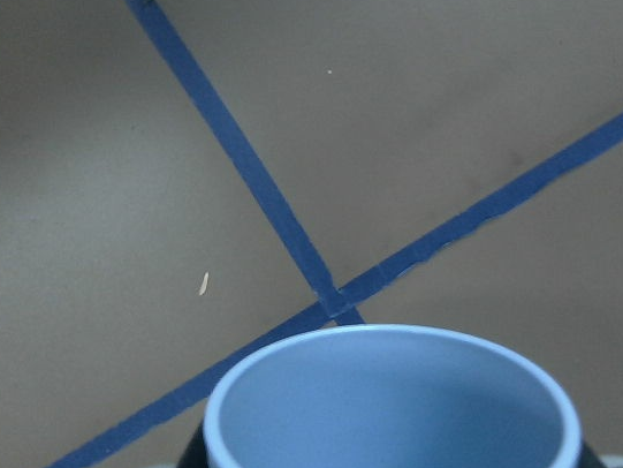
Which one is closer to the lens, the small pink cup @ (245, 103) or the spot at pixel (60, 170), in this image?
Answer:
No small pink cup in view
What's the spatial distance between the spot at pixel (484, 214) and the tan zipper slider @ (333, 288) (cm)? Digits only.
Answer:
Can't see any tan zipper slider
